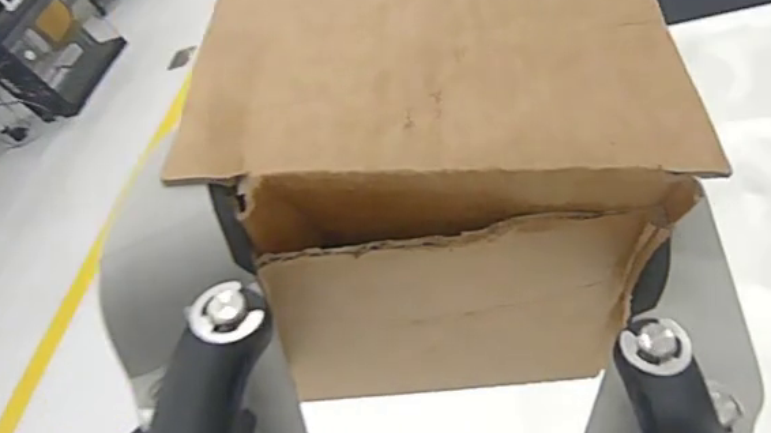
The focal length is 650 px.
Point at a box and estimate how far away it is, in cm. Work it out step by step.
Position in the image: (455, 123)
Edge pixels: (169, 150), (722, 150)
Size in the image = 722 - 169 = 553 px
Physical size ≈ 8.3 cm
Distance from the camera = focal length * physical size / size in the image = 650 * 8.3 / 553 = 9.8 cm
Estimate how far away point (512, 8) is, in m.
0.114
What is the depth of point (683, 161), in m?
0.098
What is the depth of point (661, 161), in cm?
9.8
